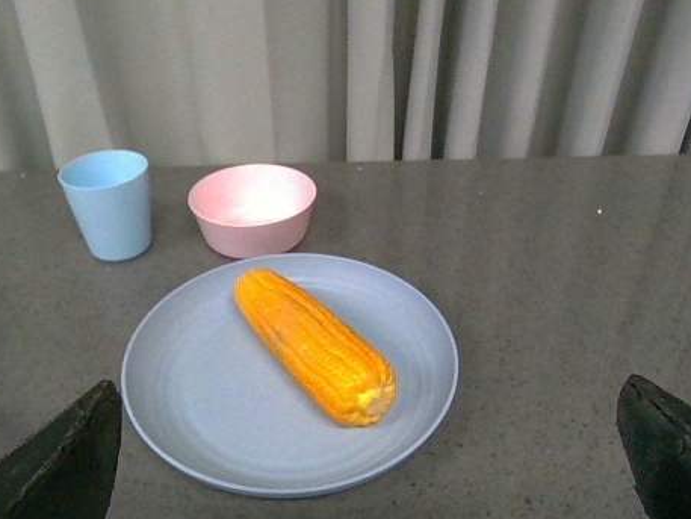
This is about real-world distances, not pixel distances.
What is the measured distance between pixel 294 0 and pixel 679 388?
49.8 cm

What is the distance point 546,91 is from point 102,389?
2.355ft

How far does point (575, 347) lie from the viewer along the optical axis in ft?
1.505

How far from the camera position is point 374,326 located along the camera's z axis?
1.513 ft

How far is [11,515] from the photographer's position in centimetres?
6.7

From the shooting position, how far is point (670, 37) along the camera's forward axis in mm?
670

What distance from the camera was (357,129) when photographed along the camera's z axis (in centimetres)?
70.6

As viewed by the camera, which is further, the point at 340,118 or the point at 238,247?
the point at 340,118

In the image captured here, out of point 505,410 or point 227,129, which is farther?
point 227,129

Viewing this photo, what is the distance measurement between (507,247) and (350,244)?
0.489ft

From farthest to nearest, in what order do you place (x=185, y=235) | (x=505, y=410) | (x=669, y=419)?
1. (x=185, y=235)
2. (x=505, y=410)
3. (x=669, y=419)

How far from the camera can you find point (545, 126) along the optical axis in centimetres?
75.2

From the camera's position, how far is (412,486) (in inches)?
13.86

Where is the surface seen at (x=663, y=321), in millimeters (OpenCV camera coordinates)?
(252, 49, 488)

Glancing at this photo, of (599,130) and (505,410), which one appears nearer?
(505,410)

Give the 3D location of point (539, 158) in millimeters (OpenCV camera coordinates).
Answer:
(240, -126, 759)

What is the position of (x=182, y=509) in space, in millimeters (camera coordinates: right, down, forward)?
(-92, 141, 335)

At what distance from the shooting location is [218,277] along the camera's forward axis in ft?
1.575

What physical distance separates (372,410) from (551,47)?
19.63 inches

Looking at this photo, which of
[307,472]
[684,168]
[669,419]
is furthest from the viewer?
[684,168]

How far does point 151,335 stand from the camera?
16.67 inches

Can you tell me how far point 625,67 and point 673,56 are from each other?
51 mm

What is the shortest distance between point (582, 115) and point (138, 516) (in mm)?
642
